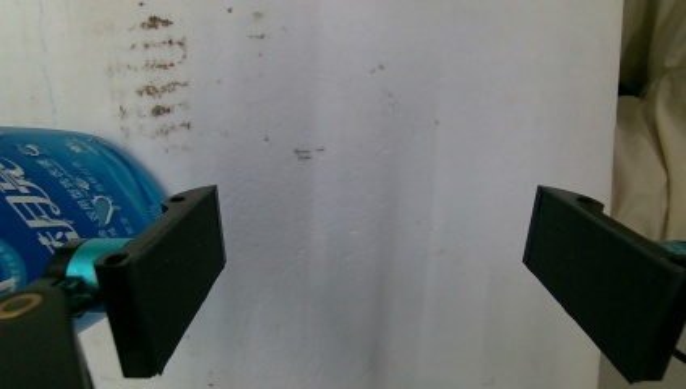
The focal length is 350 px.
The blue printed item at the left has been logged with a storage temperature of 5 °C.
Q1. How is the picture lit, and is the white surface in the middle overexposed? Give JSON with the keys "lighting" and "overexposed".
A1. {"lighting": "soft and somewhat dim", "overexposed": false}

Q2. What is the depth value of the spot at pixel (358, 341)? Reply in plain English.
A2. It's about 20.0 cm away.

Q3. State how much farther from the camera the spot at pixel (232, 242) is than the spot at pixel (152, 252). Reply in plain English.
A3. My estimate is 12.6 cm.

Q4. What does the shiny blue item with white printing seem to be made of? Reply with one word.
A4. Plastic

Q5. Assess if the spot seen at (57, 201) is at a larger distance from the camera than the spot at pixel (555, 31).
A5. No.

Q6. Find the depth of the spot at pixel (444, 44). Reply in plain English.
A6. Estimated at 18.2 cm.

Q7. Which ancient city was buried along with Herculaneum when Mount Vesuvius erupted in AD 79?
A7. Pompeii was buried along with Herculaneum in that eruption.

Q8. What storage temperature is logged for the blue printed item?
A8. 5 °C

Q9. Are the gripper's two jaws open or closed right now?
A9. The two jaws are open, with a wide gap between them.

